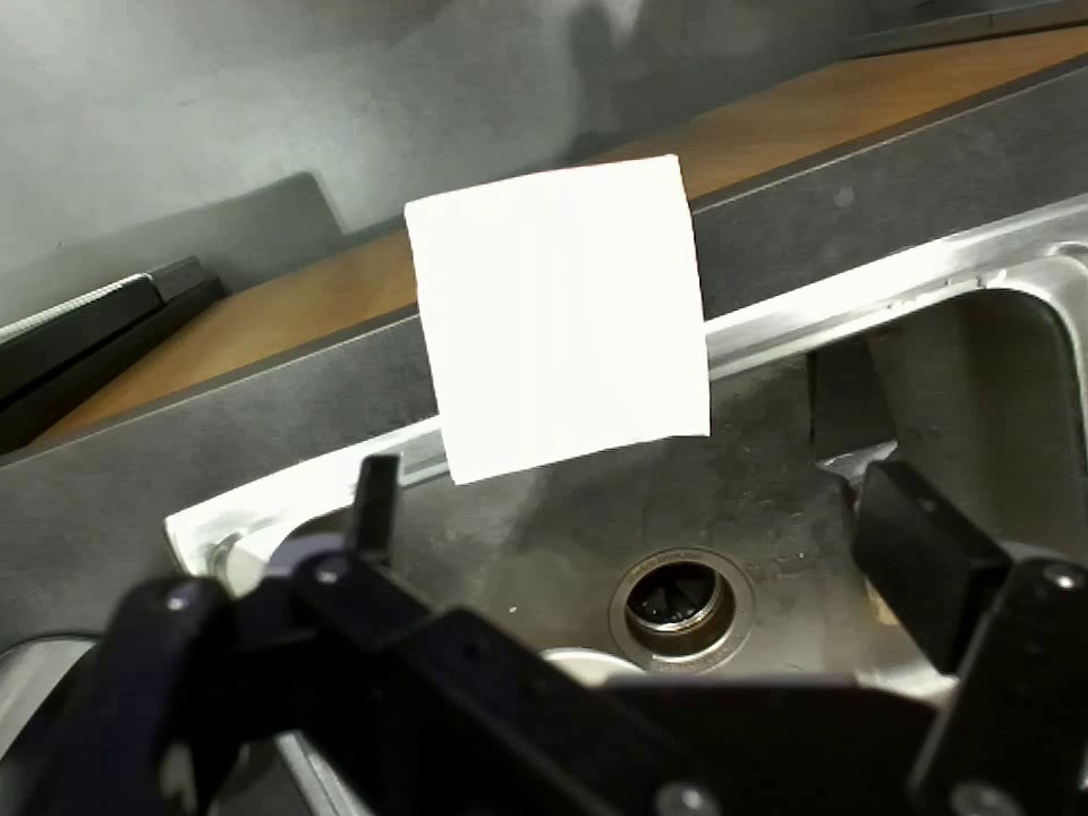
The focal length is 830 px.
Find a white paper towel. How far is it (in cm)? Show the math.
Pixel: (553, 253)
Opposite edges: (538, 173), (590, 453)
Apparent span = √((590 - 538)² + (453 - 173)²) = 285 px
True span ≈ 15.0 cm
Distance = focal length × true span / apparent span = 830 × 15.0 / 285 = 43.7 cm
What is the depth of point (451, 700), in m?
0.084
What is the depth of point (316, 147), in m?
1.190
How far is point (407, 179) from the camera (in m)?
1.206
